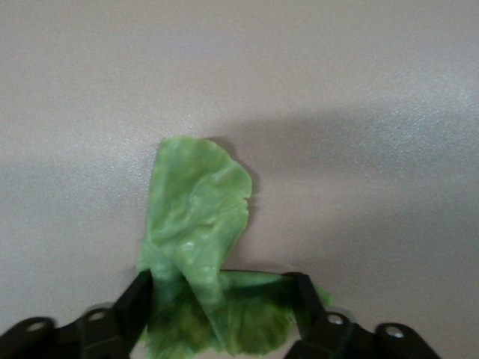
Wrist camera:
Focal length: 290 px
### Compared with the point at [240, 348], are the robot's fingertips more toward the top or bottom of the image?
top

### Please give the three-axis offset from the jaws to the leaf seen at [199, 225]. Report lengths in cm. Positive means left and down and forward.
0.9, -4.6, -2.9

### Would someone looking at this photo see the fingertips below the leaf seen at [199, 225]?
yes

